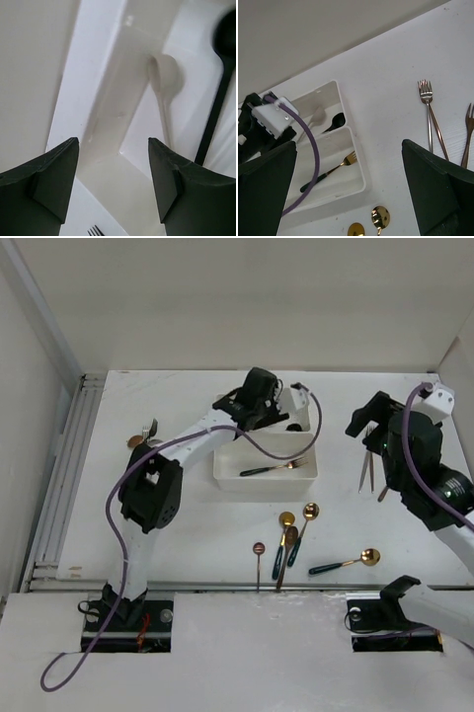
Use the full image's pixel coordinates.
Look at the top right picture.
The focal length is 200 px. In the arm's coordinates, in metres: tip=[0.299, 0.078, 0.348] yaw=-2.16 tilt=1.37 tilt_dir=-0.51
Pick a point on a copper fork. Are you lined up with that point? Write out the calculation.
Copper fork: at (468, 128)
Where the gripper would land if it went straight down: (412, 191)
Gap right in the picture: about 0.139 m
Gap up in the picture: about 0.121 m
Picture right, in the arm's axes = (cos(yaw), sin(yaw)) = (cos(-2.16), sin(-2.16)) = (-0.556, -0.831)
Picture up, in the arm's axes = (-sin(yaw), cos(yaw)) = (0.831, -0.556)
Move = gap right * picture right + gap up * picture up = 0.139 * (-0.556, -0.831) + 0.121 * (0.831, -0.556) = (0.023, -0.183) m
Target = tip + move = (0.299, 0.078) + (0.023, -0.183) = (0.322, -0.105) m
Distance to move = sqrt(0.023^2 + (-0.183)^2) = 0.184 m
Lined up (within 0.02 m)? 0.184 >= 0.02, so no
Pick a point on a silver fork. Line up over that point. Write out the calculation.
Silver fork: at (427, 113)
Where the gripper would land if it went straight down: (412, 191)
Gap right in the picture: about 0.061 m
Gap up in the picture: about 0.171 m
Picture right, in the arm's axes = (cos(yaw), sin(yaw)) = (cos(-2.16), sin(-2.16)) = (-0.556, -0.831)
Picture up, in the arm's axes = (-sin(yaw), cos(yaw)) = (0.831, -0.556)
Move = gap right * picture right + gap up * picture up = 0.061 * (-0.556, -0.831) + 0.171 * (0.831, -0.556) = (0.108, -0.146) m
Target = tip + move = (0.299, 0.078) + (0.108, -0.146) = (0.407, -0.068) m
Distance to move = sqrt(0.108^2 + (-0.146)^2) = 0.182 m
Lined up before moving (within 0.02 m)? 0.182 >= 0.02, so no
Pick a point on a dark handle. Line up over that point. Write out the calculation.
Dark handle: at (327, 172)
Where the gripper would land if it went straight down: (412, 191)
Gap right in the picture: about -0.200 m
Gap up in the picture: about 0.056 m
Picture right, in the arm's axes = (cos(yaw), sin(yaw)) = (cos(-2.16), sin(-2.16)) = (-0.556, -0.831)
Picture up, in the arm's axes = (-sin(yaw), cos(yaw)) = (0.831, -0.556)
Move = gap right * picture right + gap up * picture up = -0.200 * (-0.556, -0.831) + 0.056 * (0.831, -0.556) = (0.158, 0.135) m
Target = tip + move = (0.299, 0.078) + (0.158, 0.135) = (0.457, 0.213) m
Distance to move = sqrt(0.158^2 + 0.135^2) = 0.208 m
Lined up before moving (within 0.02 m)? 0.208 >= 0.02, so no
